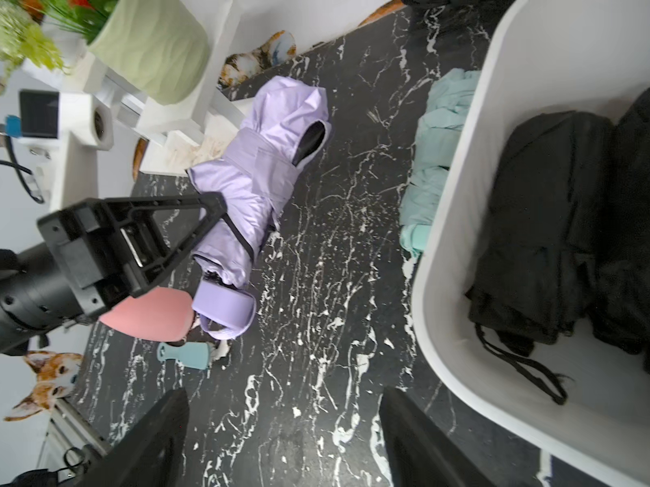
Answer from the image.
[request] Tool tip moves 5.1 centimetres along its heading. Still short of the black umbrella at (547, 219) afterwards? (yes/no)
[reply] yes
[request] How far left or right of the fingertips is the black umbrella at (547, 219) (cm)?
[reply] right 18.2 centimetres
